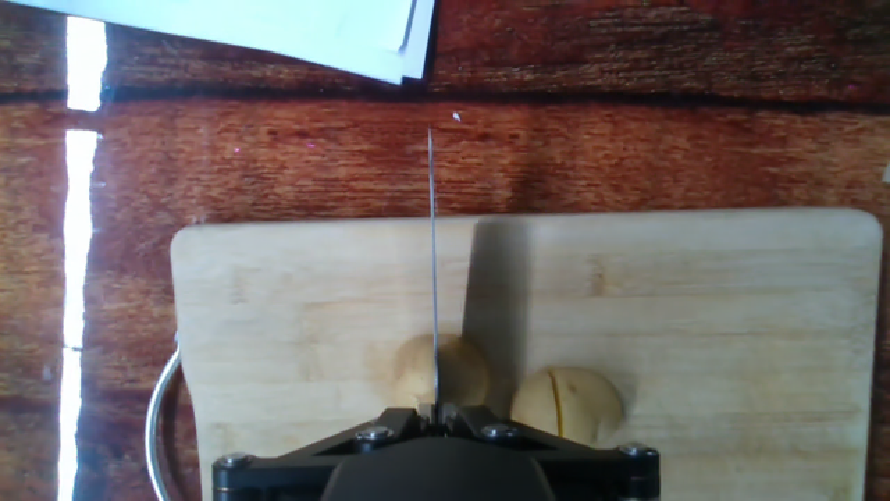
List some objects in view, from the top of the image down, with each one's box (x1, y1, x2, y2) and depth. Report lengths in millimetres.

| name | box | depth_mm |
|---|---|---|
| wooden cutting board | [172, 209, 882, 501] | 301 |
| brown potato | [392, 335, 490, 408] | 285 |
| brown potato | [510, 367, 623, 447] | 286 |

